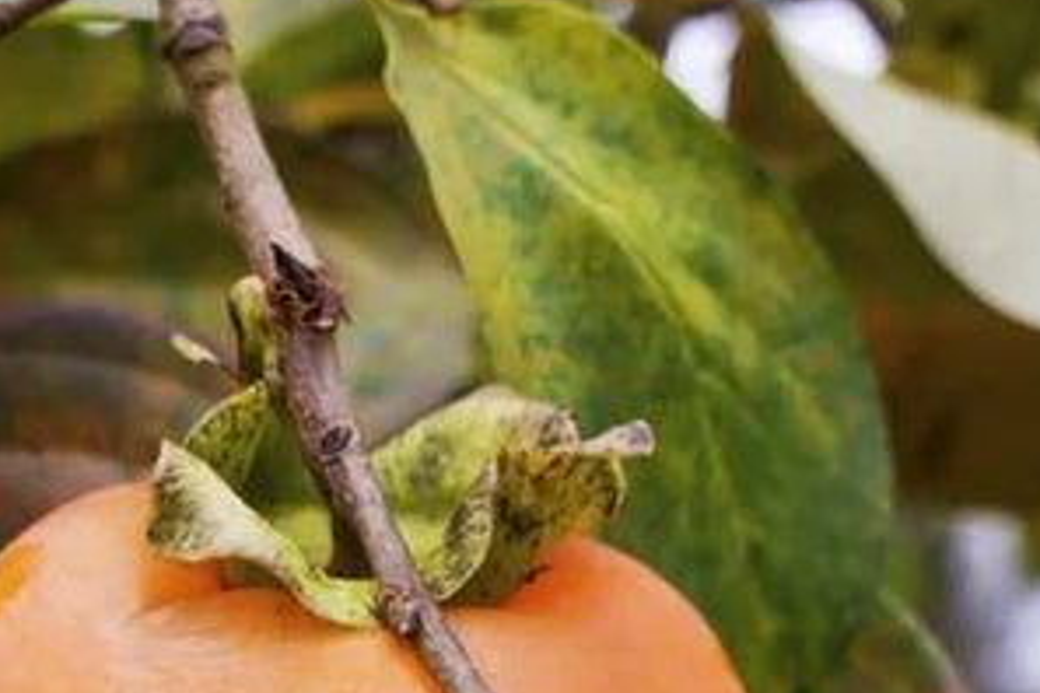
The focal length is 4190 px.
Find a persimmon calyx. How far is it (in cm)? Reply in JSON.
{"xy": [428, 481], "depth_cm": 36.8}
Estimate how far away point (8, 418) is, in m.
0.414
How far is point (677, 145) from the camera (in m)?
0.405
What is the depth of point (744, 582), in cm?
39.6
